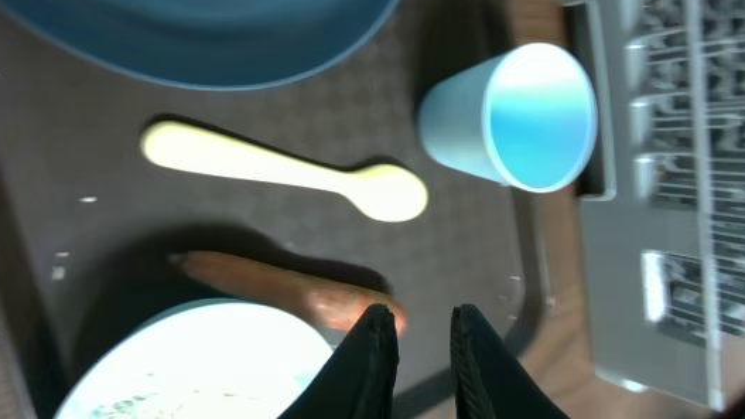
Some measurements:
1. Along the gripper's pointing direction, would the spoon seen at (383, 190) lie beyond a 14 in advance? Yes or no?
No
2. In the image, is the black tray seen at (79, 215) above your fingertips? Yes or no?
Yes
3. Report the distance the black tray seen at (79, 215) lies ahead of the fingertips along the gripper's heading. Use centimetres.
About 10.5 cm
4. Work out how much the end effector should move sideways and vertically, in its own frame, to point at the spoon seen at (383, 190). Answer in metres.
0.020 m to the left; 0.064 m down
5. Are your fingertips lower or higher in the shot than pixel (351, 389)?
Higher
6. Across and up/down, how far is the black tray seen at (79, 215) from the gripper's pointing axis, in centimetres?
15.4 cm to the left; 4.0 cm down
